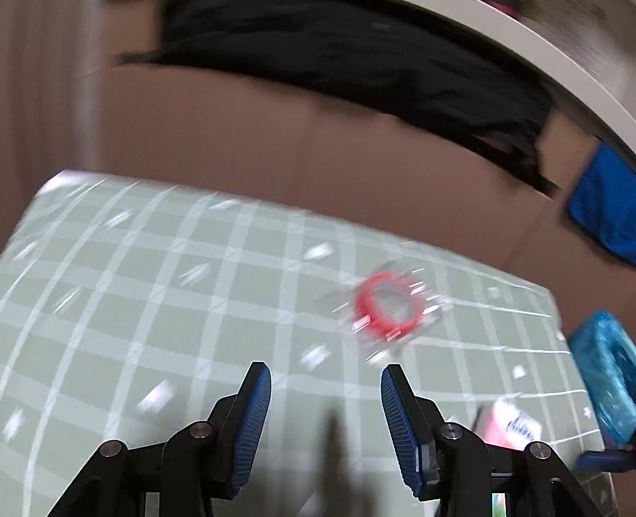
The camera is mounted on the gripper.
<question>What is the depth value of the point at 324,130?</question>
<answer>48.5 cm</answer>
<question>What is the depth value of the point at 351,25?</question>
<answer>36.1 cm</answer>
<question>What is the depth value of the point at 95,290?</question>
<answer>18.6 cm</answer>
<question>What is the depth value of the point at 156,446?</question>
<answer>6.8 cm</answer>
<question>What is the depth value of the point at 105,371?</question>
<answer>14.7 cm</answer>
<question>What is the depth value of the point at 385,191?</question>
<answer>52.6 cm</answer>
